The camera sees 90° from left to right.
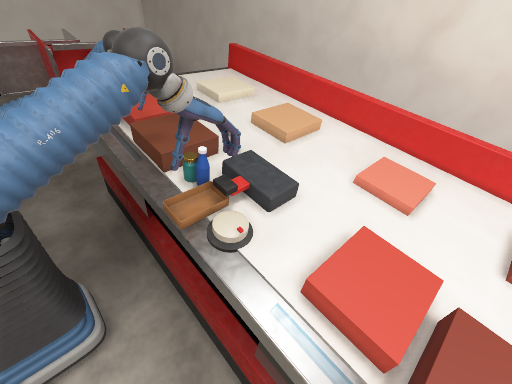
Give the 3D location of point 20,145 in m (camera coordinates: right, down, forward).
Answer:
(-0.258, -0.051, 0.278)

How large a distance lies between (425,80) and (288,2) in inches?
55.10

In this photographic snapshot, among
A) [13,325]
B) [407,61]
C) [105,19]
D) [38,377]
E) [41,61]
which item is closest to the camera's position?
[13,325]

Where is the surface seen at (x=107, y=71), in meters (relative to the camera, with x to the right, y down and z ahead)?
(-0.192, -0.155, 0.328)

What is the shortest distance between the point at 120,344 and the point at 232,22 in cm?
319.0

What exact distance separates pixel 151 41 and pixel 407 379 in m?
0.909

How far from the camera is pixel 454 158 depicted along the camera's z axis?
1385 mm

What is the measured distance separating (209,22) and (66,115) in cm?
353.3

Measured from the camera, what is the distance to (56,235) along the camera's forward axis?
6.279 feet

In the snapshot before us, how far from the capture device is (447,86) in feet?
5.596

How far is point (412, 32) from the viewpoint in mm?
1733

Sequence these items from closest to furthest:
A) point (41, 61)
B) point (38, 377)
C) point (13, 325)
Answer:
point (13, 325) → point (38, 377) → point (41, 61)

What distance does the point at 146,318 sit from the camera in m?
1.553

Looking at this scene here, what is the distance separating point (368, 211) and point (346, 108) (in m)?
0.911

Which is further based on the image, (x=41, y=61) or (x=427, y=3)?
(x=41, y=61)

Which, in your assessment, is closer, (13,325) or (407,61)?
(13,325)

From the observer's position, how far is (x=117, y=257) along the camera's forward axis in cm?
183.7

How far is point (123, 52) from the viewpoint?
1.140ft

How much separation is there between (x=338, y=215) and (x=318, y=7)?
1.968 metres

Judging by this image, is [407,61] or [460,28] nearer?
[460,28]

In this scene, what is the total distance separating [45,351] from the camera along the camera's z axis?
1.178m

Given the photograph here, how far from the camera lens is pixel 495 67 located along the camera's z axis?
4.950ft

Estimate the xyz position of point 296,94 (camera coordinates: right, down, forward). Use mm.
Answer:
(317, -762, 1985)
